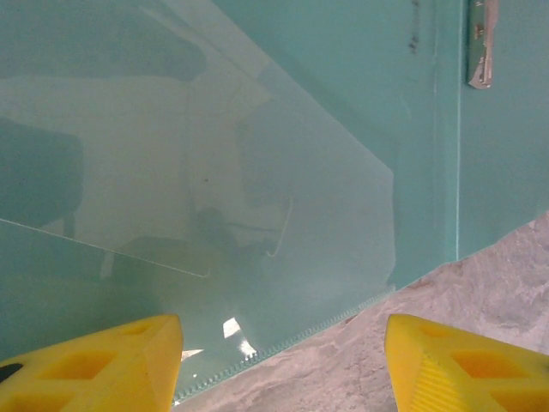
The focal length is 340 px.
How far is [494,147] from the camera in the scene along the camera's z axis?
0.755ft

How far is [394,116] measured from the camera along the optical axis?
0.526 feet

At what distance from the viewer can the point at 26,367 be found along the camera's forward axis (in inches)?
2.48

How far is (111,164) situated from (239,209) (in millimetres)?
42

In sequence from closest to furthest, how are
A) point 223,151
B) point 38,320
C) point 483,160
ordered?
point 38,320 < point 223,151 < point 483,160

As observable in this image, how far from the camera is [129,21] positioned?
0.087 m

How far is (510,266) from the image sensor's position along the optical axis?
28.6 centimetres

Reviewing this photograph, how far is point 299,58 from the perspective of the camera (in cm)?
12.3

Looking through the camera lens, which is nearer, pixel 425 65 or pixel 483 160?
pixel 425 65

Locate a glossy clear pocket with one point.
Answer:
[257,215]

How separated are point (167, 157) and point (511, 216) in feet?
0.907

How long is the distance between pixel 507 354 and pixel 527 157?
0.862 ft

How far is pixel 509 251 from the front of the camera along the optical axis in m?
0.280

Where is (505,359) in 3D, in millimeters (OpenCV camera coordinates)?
(45, 30, 66)

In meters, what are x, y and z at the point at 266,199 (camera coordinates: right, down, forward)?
(-0.004, -0.002, 0.121)

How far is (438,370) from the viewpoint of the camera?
0.063 m

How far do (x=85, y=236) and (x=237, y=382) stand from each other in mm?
75

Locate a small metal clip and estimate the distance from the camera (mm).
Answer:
(482, 43), 188 mm

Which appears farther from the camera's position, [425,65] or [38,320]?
[425,65]
